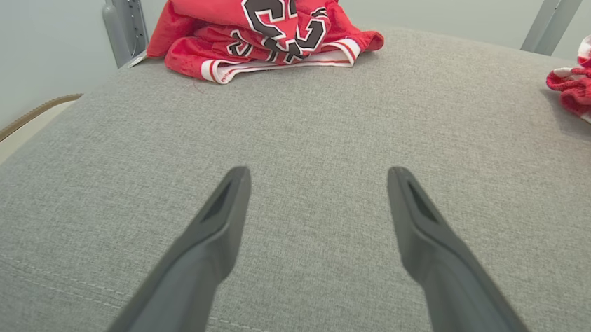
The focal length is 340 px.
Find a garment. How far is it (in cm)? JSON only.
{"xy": [269, 24], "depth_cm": 32.9}
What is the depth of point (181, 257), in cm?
7.1
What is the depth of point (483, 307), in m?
0.06
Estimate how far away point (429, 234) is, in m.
0.08
